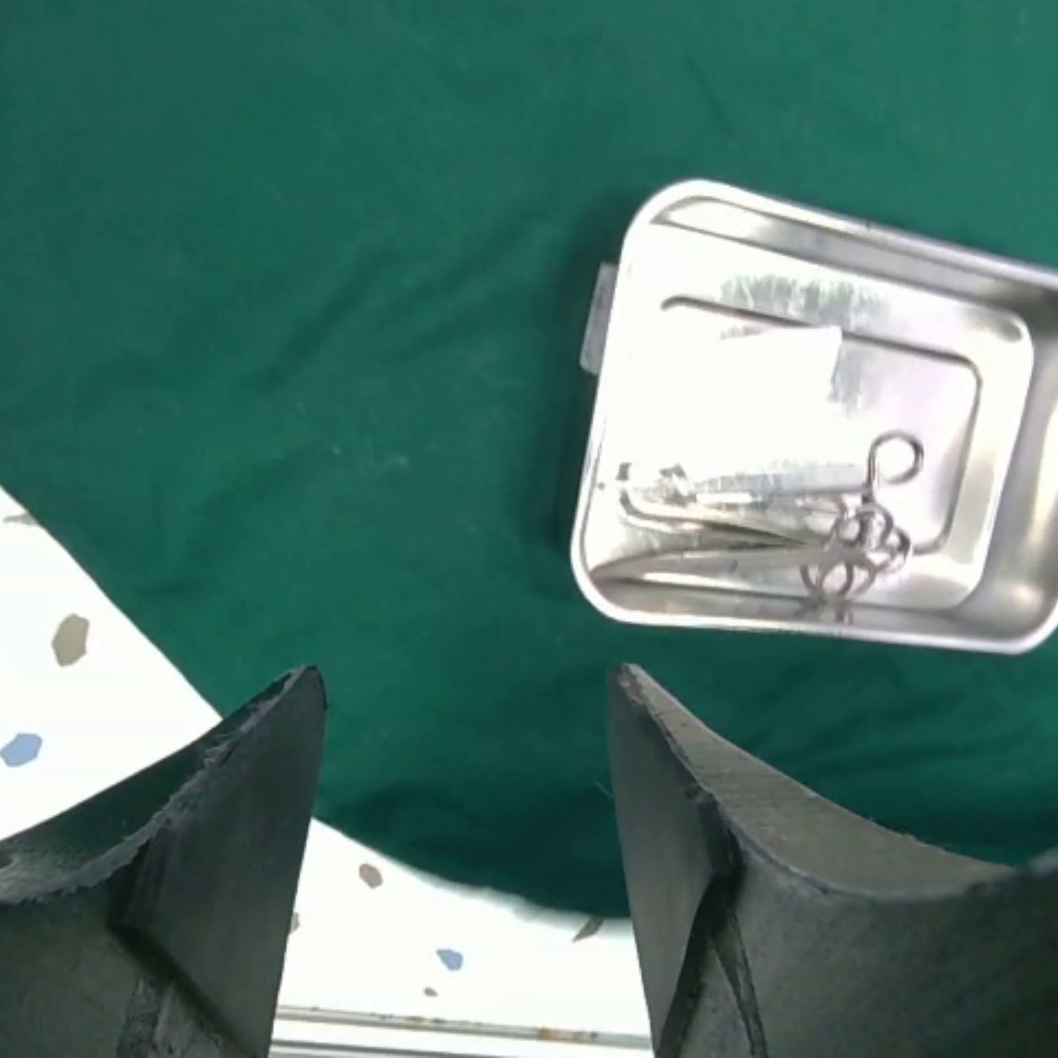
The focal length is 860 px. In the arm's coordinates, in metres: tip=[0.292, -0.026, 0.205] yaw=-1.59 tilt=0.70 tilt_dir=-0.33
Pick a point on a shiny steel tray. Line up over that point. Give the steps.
Shiny steel tray: pixel (992, 358)
Spot straight below the gripper: (360, 511)
Gap right in the picture ≈ 0.287 m
Gap up in the picture ≈ 0.064 m
Picture right, in the arm's axes = (cos(yaw), sin(yaw)) = (cos(-1.59), sin(-1.59)) = (-0.019, -1.000)
Picture up, in the arm's axes = (-sin(yaw), cos(yaw)) = (1.000, -0.019)
Move = gap right * picture right + gap up * picture up = 0.287 * (-0.019, -1.000) + 0.064 * (1.000, -0.019) = (0.059, -0.288) m
Goal = tip + move = (0.292, -0.026) + (0.059, -0.288) = (0.351, -0.314) m
Length of the move = sqrt(0.059^2 + (-0.288)^2) = 0.294 m
Lined up to begin with (within 0.02 m)? 0.294 >= 0.02, so no
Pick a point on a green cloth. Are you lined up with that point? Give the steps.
Green cloth: pixel (228, 270)
Spot straight below the gripper: (360, 511)
Gap right in the picture ≈ -0.045 m
Gap up in the picture ≈ 0.088 m
Picture right, in the arm's axes = (cos(yaw), sin(yaw)) = (cos(-1.59), sin(-1.59)) = (-0.019, -1.000)
Picture up, in the arm's axes = (-sin(yaw), cos(yaw)) = (1.000, -0.019)
Move = gap right * picture right + gap up * picture up = -0.045 * (-0.019, -1.000) + 0.088 * (1.000, -0.019) = (0.089, 0.043) m
Goal = tip + move = (0.292, -0.026) + (0.089, 0.043) = (0.381, 0.017) m
Length of the move = sqrt(0.089^2 + 0.043^2) = 0.099 m
Lined up (within 0.02 m)? 0.099 >= 0.02, so no
